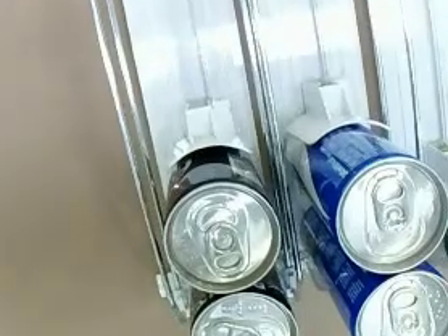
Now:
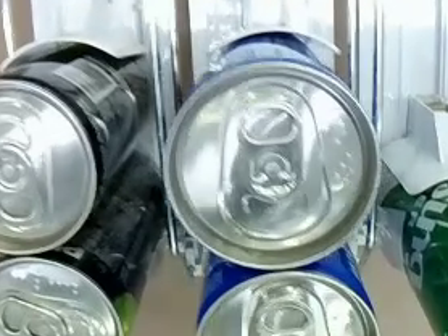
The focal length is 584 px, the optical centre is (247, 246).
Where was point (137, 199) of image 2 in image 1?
hidden
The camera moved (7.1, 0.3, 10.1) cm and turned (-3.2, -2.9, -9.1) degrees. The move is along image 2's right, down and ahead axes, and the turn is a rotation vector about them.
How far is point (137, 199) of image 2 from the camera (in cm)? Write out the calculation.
Match in image 1: hidden, so can't triangulate
Depth by eye ≈ 22.9 cm
